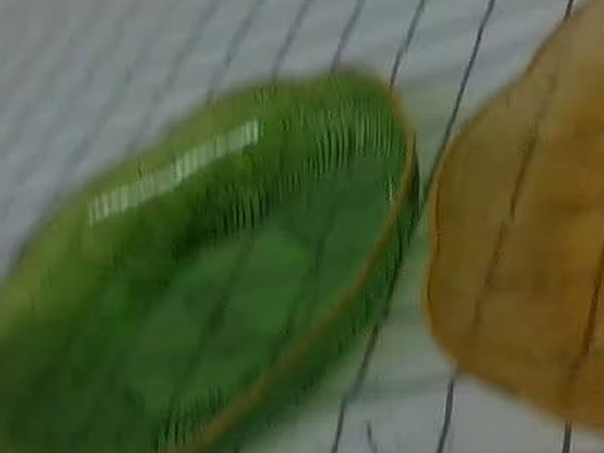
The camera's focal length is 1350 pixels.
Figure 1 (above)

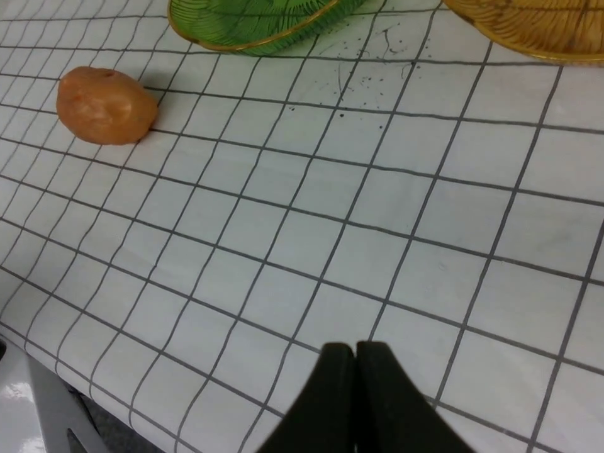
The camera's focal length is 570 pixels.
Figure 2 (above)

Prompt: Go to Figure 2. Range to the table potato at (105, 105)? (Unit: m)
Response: 0.469 metres

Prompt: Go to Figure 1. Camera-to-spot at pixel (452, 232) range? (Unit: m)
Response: 0.469 metres

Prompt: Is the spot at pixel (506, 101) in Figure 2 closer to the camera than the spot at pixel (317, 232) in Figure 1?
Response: yes

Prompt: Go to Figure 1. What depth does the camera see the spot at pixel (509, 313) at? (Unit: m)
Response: 0.451 metres

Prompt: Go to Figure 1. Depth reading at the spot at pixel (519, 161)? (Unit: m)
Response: 0.492 metres

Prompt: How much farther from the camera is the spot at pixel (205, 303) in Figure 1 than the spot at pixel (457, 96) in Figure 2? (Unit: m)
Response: 0.235 metres

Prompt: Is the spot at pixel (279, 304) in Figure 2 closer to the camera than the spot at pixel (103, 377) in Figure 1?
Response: yes

